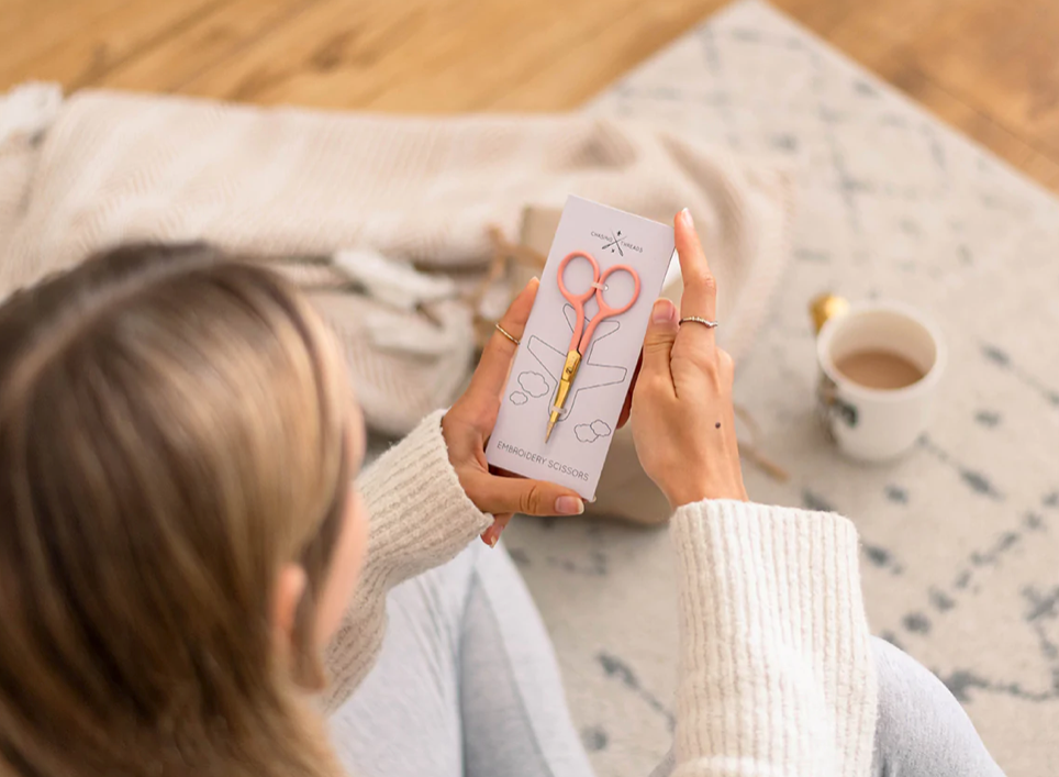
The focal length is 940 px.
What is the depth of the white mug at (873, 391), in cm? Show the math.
Edge pixels: (881, 301), (881, 462)
Physical size ≈ 16.7 cm
Size in the image = 462 - 301 = 161 px
Distance from the camera = focal length · physical size / size in the image = 940 · 16.7 / 161 = 97.5 cm
